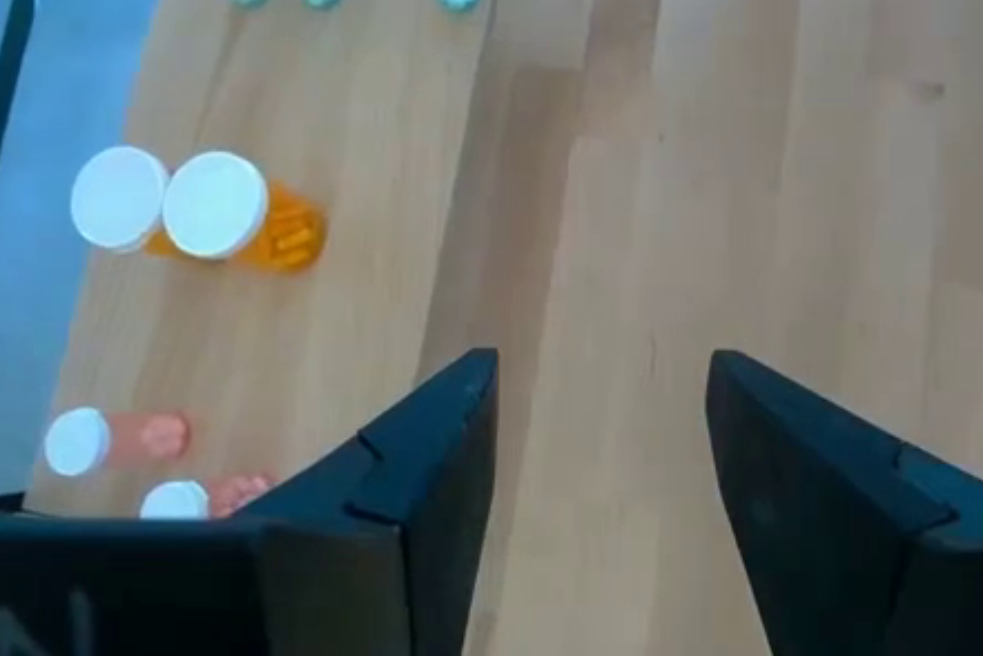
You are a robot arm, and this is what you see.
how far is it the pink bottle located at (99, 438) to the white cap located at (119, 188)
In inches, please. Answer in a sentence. Going straight from the pink bottle located at (99, 438) to the white cap located at (119, 188) covers 4.2 inches.
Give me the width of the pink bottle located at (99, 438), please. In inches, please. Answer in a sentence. The pink bottle located at (99, 438) measures 0.9 inches across.
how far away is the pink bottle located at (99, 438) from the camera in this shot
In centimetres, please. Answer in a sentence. Relative to the camera, the pink bottle located at (99, 438) sits at a depth of 30.2 centimetres.
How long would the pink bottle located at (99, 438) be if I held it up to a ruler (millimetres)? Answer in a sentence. The longest visible dimension of the pink bottle located at (99, 438) is 61 millimetres.
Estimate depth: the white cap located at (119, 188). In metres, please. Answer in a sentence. The white cap located at (119, 188) is at a depth of 0.313 metres.
